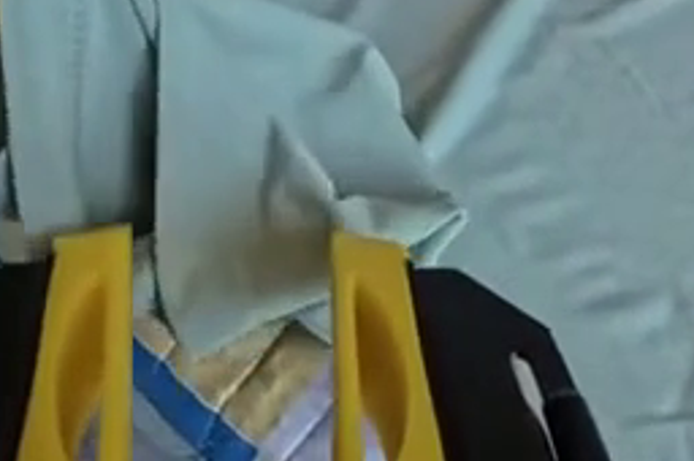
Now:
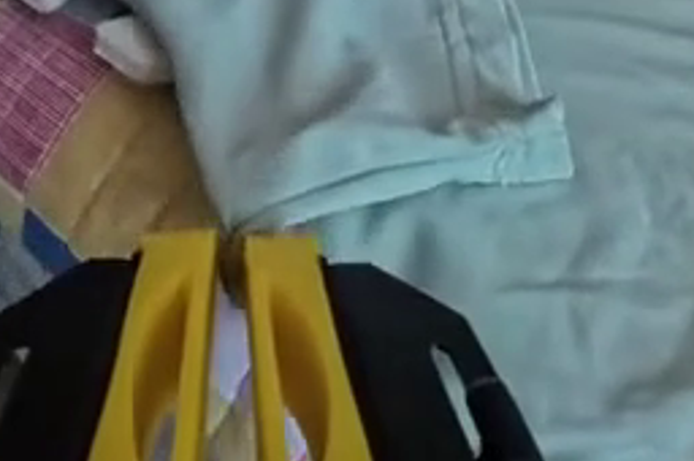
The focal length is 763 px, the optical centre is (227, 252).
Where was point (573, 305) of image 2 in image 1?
[689, 432]
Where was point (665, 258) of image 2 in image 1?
out of view
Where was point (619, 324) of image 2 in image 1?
out of view
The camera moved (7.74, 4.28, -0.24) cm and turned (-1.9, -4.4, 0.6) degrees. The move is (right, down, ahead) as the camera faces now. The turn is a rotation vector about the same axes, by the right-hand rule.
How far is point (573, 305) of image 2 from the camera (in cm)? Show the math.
In image 1: (689, 432)
Lens distortion: too large to triangulate
Depth by eye ~ 24.6 cm
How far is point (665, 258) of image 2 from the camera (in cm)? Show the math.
In image 1: out of view, so can't triangulate
Depth by eye ~ 26.0 cm
